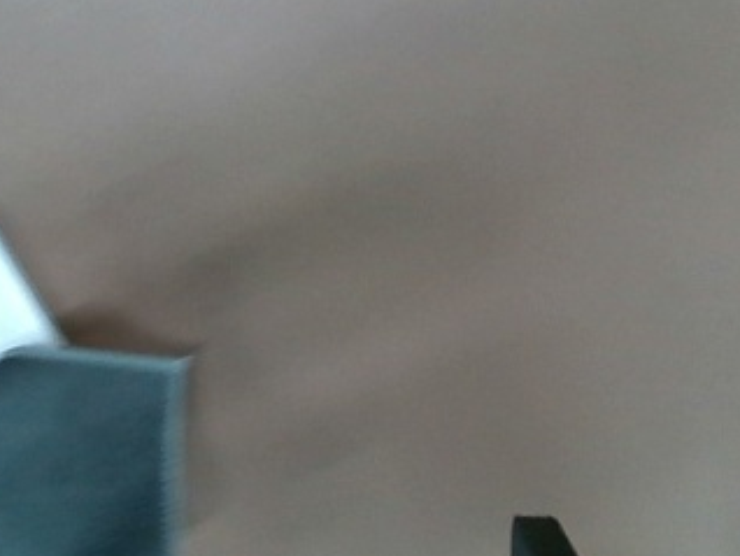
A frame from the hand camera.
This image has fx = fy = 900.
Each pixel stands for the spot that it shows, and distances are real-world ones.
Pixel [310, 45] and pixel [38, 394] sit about 8.8 inches from each other.
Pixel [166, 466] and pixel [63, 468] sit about 2.1 inches from each other.
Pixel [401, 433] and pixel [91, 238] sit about 8.7 inches from each other.
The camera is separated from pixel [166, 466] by 18.4 inches.
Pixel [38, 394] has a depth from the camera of 16.8 inches.
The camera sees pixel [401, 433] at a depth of 22.2 inches.
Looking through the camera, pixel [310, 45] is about 18.4 inches away.
